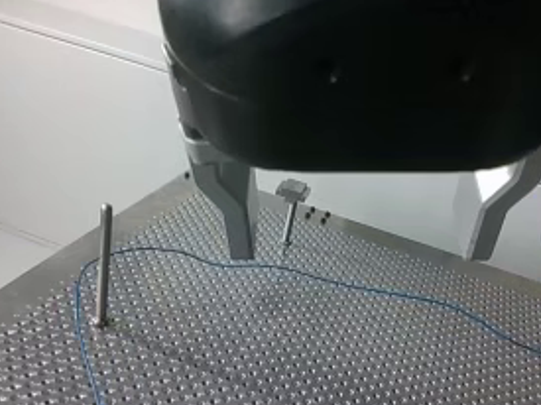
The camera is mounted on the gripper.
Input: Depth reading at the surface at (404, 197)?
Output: It's roughly 152 centimeters from the lens.
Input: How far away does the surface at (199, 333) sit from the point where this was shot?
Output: I'd estimate 73 centimeters.
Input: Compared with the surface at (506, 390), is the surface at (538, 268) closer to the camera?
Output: No
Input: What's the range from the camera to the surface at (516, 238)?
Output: I'd say 143 centimeters.
